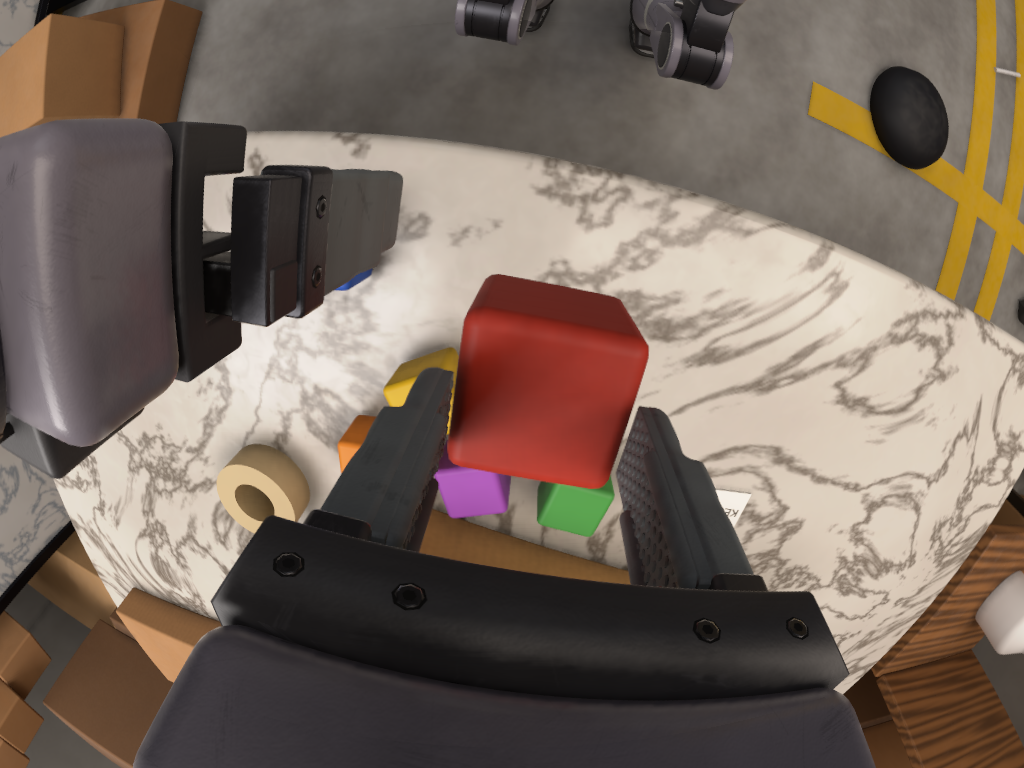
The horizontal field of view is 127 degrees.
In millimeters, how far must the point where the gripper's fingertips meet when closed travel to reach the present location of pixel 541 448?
8

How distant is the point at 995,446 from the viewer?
1.417 feet

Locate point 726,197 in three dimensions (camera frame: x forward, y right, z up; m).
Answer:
(1.003, 0.533, 0.464)

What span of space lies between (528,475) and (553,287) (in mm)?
73

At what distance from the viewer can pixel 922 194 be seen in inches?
35.86

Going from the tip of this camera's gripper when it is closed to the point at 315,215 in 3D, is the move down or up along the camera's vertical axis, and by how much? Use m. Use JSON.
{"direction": "up", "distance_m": 0.047}

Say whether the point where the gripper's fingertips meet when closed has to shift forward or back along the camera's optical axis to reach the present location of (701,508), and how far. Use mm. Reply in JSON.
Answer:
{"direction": "back", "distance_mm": 53}

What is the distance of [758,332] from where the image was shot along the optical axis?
39.8cm

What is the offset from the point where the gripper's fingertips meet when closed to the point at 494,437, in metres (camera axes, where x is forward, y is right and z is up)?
(0.001, -0.015, -0.004)

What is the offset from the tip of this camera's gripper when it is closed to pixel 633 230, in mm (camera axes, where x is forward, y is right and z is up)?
(216, 94, 144)

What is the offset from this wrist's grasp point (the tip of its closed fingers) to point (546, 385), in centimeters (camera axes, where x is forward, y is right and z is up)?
(-0.8, 0.2, 1.3)

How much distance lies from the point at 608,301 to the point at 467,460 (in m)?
0.08

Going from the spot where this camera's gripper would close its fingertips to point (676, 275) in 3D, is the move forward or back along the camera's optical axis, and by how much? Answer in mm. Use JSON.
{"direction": "forward", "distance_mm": 229}

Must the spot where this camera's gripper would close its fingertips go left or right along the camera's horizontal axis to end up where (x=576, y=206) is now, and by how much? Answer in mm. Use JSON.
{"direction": "right", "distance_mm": 45}

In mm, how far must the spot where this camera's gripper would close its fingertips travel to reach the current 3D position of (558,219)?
266

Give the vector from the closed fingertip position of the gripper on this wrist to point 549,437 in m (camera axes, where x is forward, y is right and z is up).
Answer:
(0.000, 0.003, -0.004)

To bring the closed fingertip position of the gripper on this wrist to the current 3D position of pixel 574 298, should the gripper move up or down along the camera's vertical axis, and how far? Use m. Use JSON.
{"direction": "up", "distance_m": 0.045}

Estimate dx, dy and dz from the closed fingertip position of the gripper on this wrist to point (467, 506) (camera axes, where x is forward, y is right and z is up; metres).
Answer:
(0.274, -0.051, -0.102)

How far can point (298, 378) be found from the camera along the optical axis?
1.469ft

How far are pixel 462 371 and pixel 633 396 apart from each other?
0.06 m
